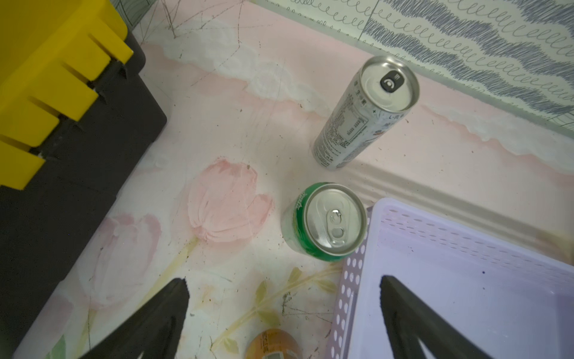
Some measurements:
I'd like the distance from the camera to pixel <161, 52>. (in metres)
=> Pixel <161, 52> sits about 0.321 metres away.
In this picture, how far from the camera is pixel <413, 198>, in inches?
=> About 12.0 inches from the camera.
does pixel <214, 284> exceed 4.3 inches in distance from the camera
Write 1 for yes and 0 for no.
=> 1
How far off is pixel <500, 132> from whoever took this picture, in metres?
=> Approximately 0.363 metres.
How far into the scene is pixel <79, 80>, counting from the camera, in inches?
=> 5.6 inches from the camera.
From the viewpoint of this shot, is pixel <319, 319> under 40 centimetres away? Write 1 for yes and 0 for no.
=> 1
